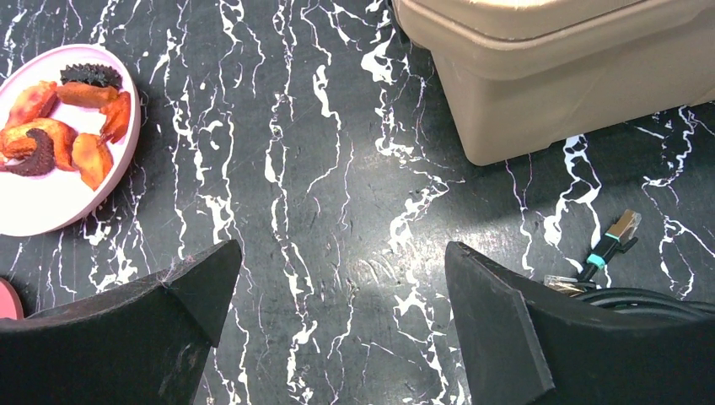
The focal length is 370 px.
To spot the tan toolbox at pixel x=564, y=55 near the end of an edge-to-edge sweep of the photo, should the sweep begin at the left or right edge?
left
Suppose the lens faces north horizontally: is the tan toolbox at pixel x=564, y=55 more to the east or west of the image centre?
east
